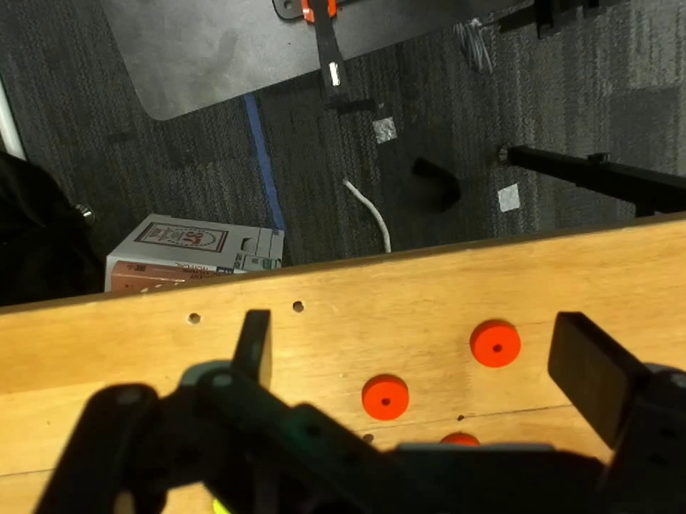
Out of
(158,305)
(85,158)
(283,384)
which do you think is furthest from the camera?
(85,158)

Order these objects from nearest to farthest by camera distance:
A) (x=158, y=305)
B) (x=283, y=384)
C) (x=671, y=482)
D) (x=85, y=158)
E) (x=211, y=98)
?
(x=671, y=482), (x=158, y=305), (x=283, y=384), (x=211, y=98), (x=85, y=158)

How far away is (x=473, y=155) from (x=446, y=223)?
0.171 metres

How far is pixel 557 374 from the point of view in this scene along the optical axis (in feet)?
0.526

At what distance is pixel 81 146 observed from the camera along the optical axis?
1192mm

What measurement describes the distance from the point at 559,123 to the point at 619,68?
0.168 meters

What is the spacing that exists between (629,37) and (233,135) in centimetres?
90.6

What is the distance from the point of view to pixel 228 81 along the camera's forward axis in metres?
0.473

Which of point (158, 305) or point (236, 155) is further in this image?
point (236, 155)

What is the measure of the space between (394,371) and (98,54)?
1.065 m

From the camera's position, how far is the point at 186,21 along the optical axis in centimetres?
45.4

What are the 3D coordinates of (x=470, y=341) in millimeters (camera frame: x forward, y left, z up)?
(408, -98, -65)

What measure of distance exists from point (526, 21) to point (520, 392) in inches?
16.16

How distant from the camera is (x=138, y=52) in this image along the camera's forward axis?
0.460 m

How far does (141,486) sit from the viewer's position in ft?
0.300

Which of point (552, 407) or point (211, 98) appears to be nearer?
point (552, 407)

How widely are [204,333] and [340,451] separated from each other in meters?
0.330

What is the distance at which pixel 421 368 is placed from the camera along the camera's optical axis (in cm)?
41.6

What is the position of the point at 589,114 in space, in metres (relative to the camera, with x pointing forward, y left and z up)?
(1.240, -0.564, 0.328)

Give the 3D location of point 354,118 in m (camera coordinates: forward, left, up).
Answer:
(1.208, -0.024, 0.317)

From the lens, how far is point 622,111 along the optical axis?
4.078 ft

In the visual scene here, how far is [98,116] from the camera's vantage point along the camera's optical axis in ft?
3.844
